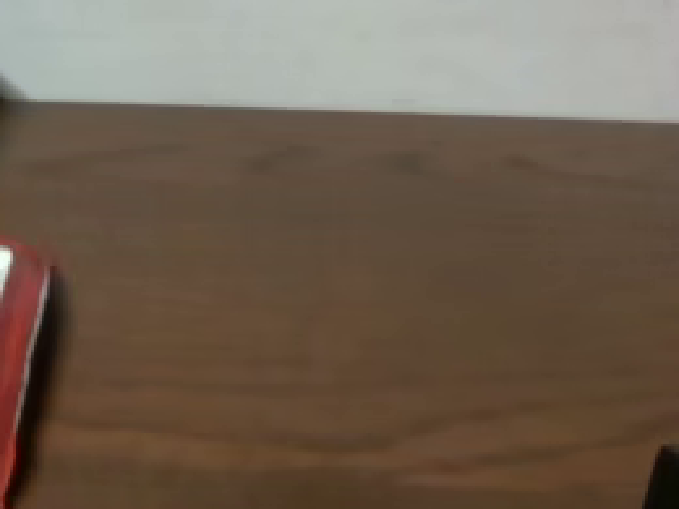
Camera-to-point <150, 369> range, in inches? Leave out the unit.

14.3

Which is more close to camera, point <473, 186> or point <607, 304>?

point <607, 304>

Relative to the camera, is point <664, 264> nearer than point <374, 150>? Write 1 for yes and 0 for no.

1

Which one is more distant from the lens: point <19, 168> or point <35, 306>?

point <19, 168>

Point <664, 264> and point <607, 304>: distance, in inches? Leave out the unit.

2.3

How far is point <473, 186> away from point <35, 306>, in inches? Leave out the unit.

11.4

